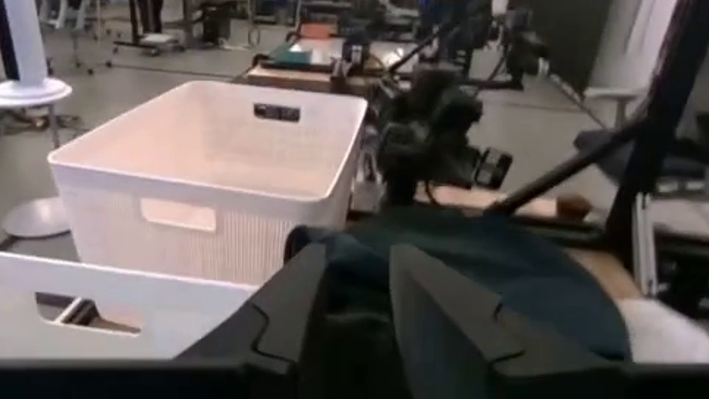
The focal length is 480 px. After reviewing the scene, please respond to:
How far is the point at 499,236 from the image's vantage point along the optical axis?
21.95 inches

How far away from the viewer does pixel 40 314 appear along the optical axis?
12.92 inches

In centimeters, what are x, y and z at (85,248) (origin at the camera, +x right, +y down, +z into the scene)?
(-29.7, 5.4, 50.6)

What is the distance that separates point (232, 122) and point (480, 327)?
0.78 meters

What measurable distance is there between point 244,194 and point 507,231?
1.018ft

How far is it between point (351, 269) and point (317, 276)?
319 millimetres

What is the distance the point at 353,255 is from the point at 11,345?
0.27 metres

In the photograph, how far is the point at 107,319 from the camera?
0.33 m

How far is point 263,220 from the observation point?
44.9 cm

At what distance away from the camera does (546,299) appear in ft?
1.49

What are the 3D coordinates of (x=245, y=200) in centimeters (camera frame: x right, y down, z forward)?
(-10.2, 0.1, 44.1)

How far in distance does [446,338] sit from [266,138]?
75.4 centimetres

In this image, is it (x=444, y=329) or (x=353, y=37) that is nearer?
(x=444, y=329)

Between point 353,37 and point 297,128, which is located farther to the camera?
point 353,37

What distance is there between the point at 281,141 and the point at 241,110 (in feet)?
0.28

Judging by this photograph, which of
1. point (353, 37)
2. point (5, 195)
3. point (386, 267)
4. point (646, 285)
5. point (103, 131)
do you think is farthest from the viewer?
point (5, 195)

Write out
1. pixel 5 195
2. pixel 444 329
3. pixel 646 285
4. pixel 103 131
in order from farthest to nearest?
1. pixel 5 195
2. pixel 646 285
3. pixel 103 131
4. pixel 444 329

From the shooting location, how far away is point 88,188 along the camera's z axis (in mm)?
467

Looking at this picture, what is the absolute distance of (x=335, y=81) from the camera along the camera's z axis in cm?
172.8

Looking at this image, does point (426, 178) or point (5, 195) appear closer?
point (426, 178)

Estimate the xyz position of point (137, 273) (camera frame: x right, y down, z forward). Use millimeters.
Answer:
(-147, 50, 312)

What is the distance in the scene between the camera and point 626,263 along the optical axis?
850mm

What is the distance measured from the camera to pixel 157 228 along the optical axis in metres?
0.47
